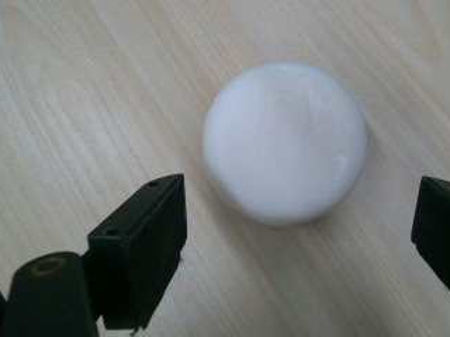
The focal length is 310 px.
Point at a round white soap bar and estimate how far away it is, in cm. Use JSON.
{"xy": [286, 141], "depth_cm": 11.4}
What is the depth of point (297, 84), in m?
0.117
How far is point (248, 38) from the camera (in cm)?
15.5
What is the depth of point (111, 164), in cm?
14.7
